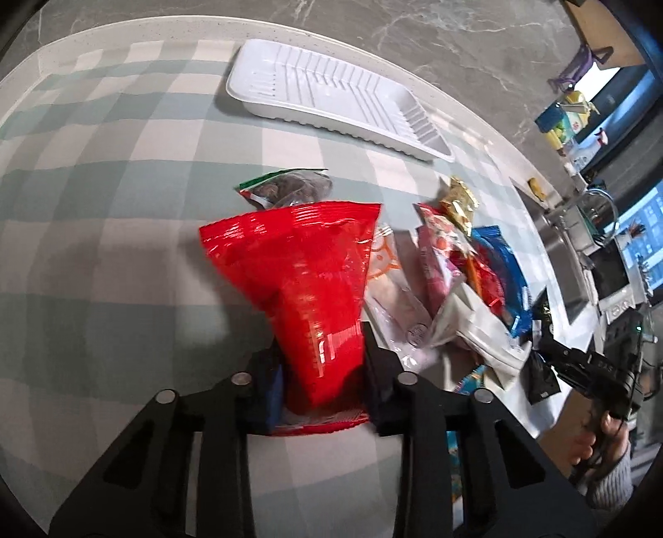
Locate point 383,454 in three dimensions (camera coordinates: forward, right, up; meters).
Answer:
(0.134, 0.040, -0.118)

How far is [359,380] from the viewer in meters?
0.093

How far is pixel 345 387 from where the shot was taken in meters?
0.090

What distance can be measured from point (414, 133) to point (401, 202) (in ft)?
0.607

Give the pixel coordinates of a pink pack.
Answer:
(435, 265)

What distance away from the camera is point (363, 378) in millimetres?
91

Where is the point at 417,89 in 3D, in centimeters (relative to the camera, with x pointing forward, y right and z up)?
(37.5, 18.1, 34.8)

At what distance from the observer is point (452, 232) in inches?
8.70

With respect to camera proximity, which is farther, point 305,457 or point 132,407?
point 305,457

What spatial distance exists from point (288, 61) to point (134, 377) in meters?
0.419

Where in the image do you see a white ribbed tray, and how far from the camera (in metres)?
[331,99], 0.277 metres

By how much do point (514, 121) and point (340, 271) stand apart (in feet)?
2.359

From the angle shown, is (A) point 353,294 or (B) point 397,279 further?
(B) point 397,279

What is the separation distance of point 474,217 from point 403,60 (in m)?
0.312

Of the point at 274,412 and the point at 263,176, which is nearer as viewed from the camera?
the point at 274,412

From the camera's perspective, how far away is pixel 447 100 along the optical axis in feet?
1.307

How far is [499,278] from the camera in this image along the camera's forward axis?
0.762ft

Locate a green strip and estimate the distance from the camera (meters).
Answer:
[286, 190], 0.167 meters

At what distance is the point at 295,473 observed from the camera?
11.1cm

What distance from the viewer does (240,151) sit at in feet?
0.602

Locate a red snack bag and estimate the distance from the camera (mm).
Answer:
(306, 282), 95 mm
